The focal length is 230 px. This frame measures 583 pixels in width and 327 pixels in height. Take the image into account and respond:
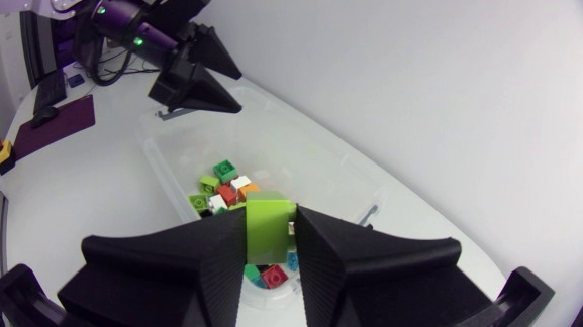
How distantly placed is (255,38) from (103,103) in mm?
574

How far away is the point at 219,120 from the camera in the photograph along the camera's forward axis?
36.9 centimetres

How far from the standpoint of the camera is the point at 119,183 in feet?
1.192

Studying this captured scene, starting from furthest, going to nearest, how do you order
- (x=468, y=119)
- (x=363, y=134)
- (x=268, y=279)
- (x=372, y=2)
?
(x=363, y=134), (x=372, y=2), (x=468, y=119), (x=268, y=279)

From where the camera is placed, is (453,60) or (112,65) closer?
(453,60)

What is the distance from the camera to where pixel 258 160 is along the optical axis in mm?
382

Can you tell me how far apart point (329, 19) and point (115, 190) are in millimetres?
633

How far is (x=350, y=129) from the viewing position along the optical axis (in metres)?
0.609

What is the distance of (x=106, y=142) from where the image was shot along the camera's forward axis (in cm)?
43.0

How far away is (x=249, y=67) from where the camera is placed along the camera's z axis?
0.799 m

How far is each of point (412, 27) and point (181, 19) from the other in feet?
1.451

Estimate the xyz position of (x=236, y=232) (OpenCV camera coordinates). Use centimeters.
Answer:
(-1.9, 2.4, 7.6)

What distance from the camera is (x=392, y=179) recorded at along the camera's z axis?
538mm

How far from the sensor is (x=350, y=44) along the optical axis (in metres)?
0.501

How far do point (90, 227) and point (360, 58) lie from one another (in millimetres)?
677

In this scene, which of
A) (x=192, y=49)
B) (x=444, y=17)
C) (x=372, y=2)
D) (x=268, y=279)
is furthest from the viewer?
(x=372, y=2)

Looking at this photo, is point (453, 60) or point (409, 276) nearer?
point (409, 276)

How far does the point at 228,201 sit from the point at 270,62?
537 millimetres

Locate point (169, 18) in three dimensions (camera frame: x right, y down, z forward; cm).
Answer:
(-12.9, -15.5, 18.4)

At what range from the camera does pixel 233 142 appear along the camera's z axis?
412 millimetres

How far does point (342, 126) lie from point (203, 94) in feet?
1.549

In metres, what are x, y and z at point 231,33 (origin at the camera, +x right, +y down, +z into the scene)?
(-0.232, -0.517, 0.789)

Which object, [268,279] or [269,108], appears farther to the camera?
[269,108]
